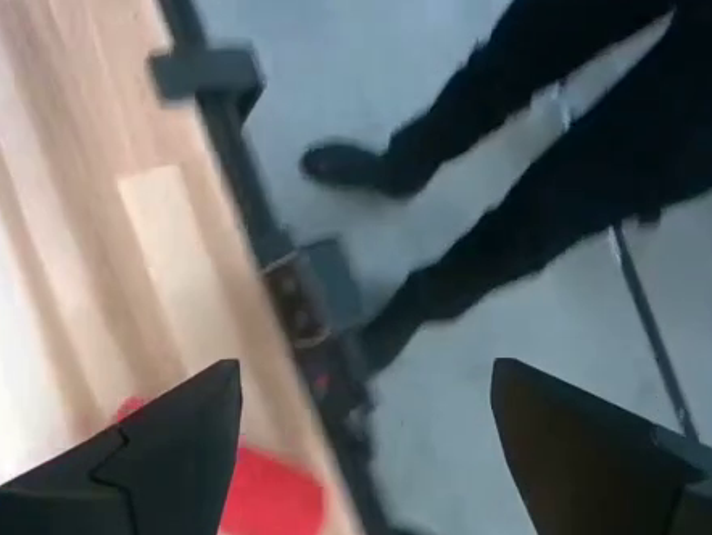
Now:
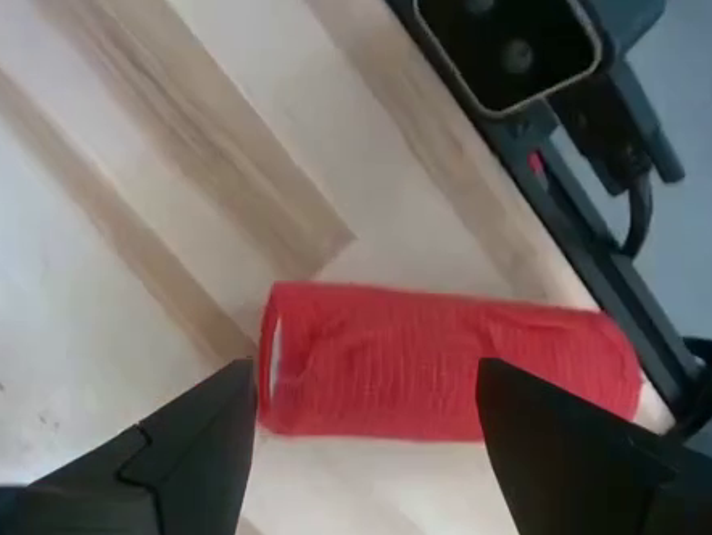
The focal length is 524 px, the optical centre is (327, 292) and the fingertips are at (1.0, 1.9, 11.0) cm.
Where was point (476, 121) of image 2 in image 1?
[294, 345]
